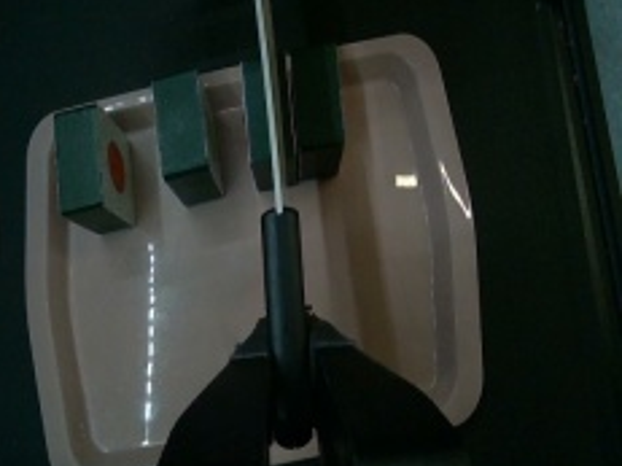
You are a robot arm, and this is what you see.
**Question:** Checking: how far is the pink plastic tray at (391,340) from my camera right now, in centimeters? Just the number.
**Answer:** 20.8

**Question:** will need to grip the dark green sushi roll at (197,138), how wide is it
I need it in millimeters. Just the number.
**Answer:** 24

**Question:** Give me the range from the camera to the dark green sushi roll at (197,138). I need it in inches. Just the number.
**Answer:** 7.3

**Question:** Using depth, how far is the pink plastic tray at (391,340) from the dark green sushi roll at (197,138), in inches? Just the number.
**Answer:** 4.6

